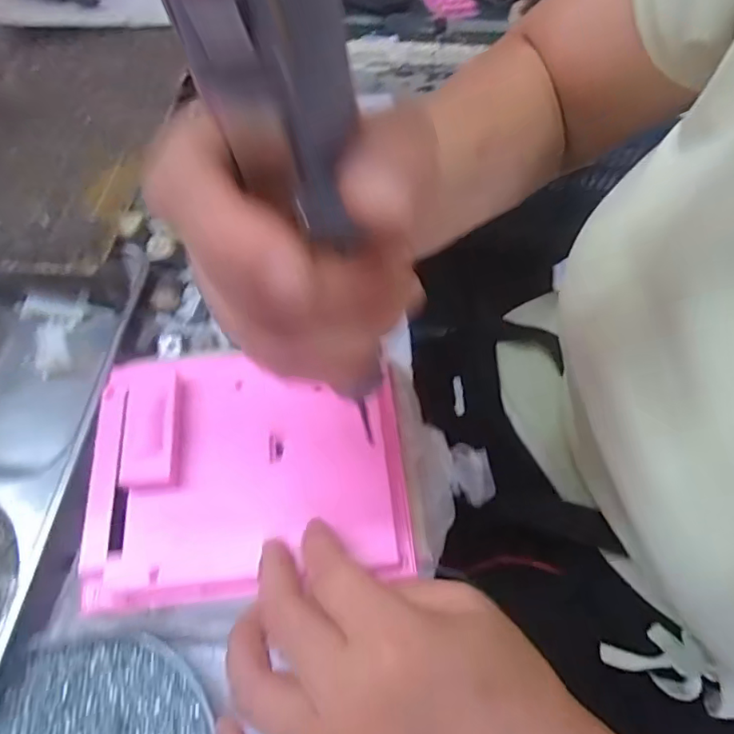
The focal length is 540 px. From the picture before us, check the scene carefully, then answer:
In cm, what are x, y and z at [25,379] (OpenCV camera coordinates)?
(-22.3, 0.8, 35.5)

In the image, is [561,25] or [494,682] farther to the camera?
[561,25]

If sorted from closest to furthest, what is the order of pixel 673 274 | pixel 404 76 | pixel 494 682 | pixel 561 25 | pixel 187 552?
pixel 494 682 < pixel 673 274 < pixel 187 552 < pixel 561 25 < pixel 404 76

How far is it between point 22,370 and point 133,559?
6.99 inches

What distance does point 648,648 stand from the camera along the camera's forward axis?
1.073ft

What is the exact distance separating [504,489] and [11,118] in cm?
47.1

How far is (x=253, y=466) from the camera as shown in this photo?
281mm

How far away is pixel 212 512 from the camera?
0.876 feet

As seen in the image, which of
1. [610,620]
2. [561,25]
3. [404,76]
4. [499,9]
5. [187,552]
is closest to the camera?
[187,552]

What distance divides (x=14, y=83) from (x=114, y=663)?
1.483ft

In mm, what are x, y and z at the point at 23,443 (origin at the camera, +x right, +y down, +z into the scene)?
(-216, 48, 341)

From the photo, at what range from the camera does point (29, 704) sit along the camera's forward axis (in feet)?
0.85

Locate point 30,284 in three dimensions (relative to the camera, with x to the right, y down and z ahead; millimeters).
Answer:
(-228, -56, 368)

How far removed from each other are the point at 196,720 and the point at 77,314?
26.6 centimetres

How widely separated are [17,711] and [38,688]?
1.2 cm

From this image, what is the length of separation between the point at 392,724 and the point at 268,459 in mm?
138

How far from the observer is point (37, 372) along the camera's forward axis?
14.15 inches

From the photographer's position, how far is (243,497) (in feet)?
0.90

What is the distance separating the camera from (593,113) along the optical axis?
0.31 meters

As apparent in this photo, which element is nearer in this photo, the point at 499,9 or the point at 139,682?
the point at 139,682

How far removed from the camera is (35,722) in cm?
25.7

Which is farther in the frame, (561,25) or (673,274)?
(561,25)

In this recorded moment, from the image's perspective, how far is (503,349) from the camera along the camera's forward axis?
0.44 m
